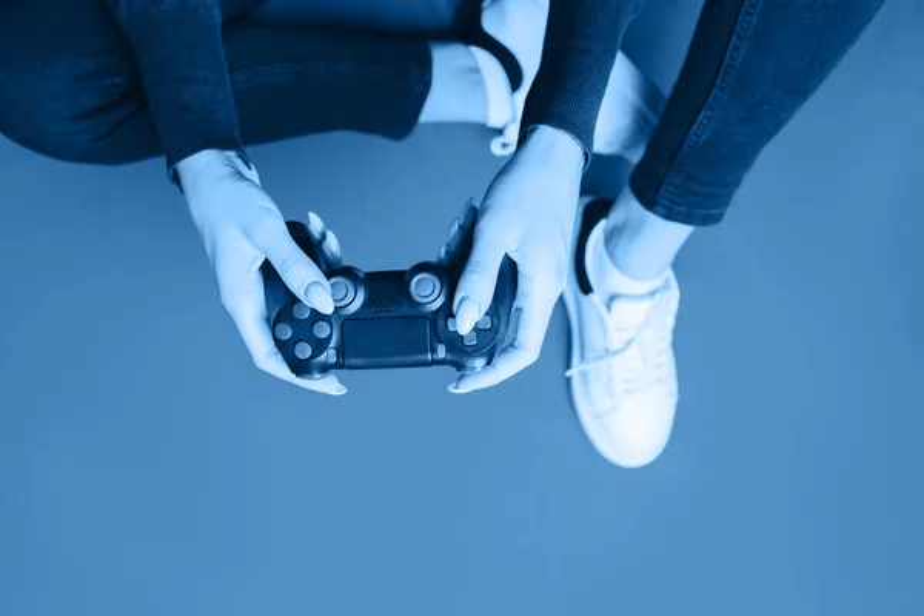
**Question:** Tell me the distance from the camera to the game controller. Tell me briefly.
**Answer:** The game controller sits 0.760 m from the camera.

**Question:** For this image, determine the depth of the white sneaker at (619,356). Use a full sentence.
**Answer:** From the viewpoint of this photo, the white sneaker at (619,356) is 1.009 m away.

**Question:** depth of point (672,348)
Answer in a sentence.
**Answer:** The distance from the camera to point (672,348) comes out to 1.042 m.

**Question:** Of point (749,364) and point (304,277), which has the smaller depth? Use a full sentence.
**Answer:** Between point (749,364) and point (304,277), the one more in the foreground is point (304,277).

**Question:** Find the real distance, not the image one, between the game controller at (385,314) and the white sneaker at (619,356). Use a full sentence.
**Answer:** In the real scene, the game controller at (385,314) and the white sneaker at (619,356) are separated by 0.310 m, point to point.

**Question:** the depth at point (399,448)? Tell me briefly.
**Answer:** Looking through the camera, point (399,448) is about 1.007 m away.

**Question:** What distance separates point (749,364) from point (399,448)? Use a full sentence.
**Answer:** The real-world distance between point (749,364) and point (399,448) is approximately 0.313 m.

